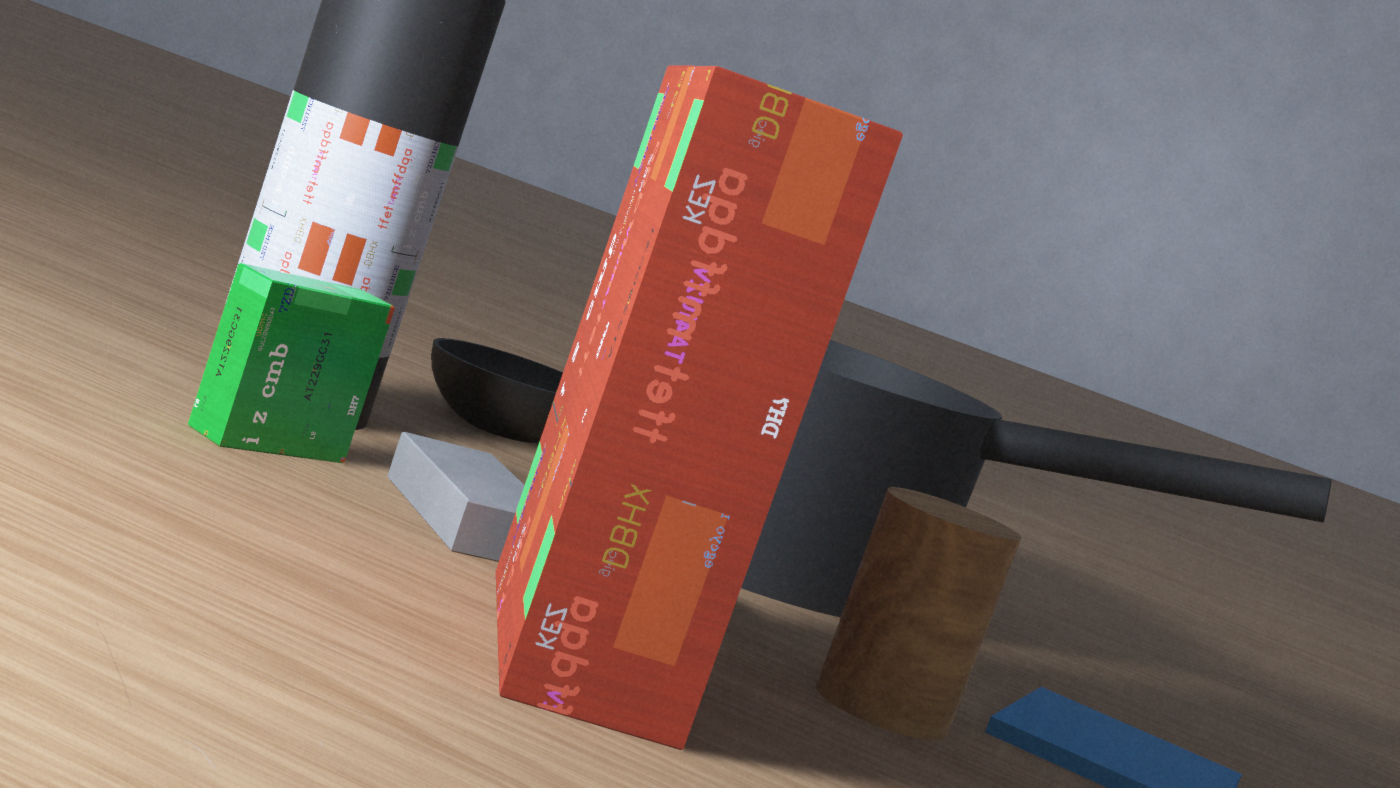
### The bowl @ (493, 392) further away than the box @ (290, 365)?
Yep

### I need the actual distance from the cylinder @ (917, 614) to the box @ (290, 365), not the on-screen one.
It comes to 0.307 metres.

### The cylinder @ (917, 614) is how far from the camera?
Close to 0.776 metres.

